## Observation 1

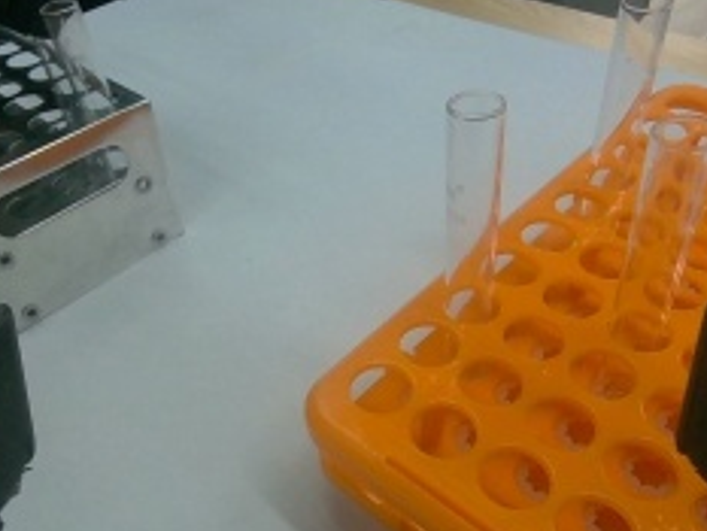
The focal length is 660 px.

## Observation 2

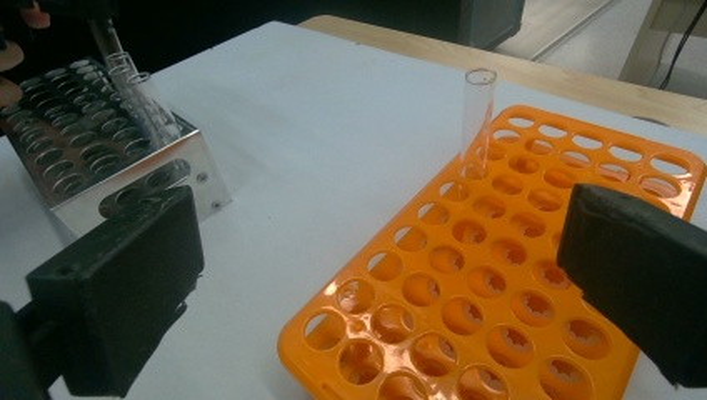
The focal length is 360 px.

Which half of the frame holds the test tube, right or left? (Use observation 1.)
Right
